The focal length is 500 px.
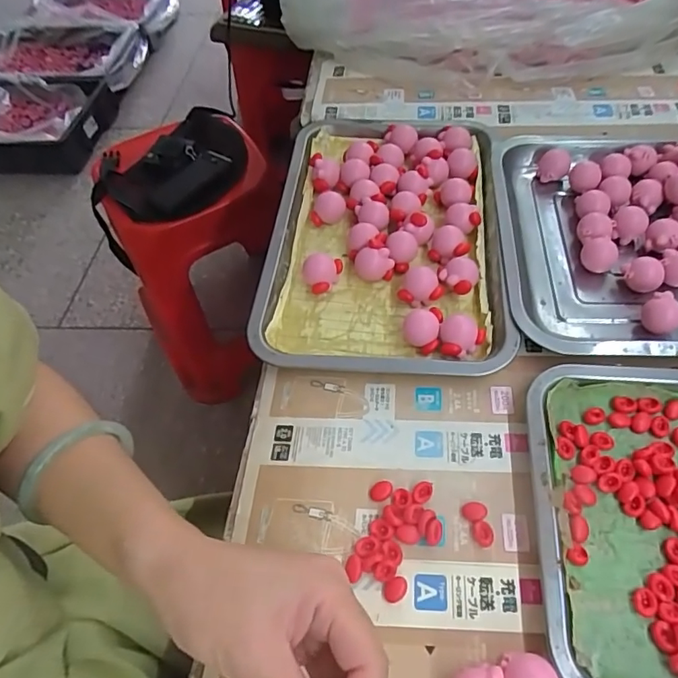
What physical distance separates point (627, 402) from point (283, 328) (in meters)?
0.271

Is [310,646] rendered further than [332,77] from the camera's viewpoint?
No

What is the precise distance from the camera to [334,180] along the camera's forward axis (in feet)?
1.645

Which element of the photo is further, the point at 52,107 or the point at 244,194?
the point at 52,107

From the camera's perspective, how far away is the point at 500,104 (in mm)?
546

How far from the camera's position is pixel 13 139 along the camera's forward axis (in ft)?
6.783

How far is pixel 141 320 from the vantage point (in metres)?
1.477

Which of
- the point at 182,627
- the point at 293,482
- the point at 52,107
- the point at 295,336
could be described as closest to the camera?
the point at 182,627

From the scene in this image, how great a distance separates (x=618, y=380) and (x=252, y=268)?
1.266m

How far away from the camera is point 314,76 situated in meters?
0.645

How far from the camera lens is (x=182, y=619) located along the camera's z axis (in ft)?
0.671

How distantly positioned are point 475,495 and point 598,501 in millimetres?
80

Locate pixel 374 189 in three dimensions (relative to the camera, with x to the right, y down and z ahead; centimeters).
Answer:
(3.5, -14.4, 48.5)

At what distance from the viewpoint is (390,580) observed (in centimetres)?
30.2

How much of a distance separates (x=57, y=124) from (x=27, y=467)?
2204 millimetres

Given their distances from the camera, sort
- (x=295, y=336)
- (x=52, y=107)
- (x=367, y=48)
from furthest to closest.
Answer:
(x=52, y=107)
(x=367, y=48)
(x=295, y=336)

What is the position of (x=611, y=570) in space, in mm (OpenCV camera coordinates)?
(168, 143, 295)

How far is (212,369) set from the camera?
1233 mm

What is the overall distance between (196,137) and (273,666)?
3.350 feet

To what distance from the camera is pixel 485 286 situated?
0.426m

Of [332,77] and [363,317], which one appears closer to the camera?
[363,317]

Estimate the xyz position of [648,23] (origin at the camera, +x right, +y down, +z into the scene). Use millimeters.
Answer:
(358, -365, 555)

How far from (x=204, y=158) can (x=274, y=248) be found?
63.0 centimetres
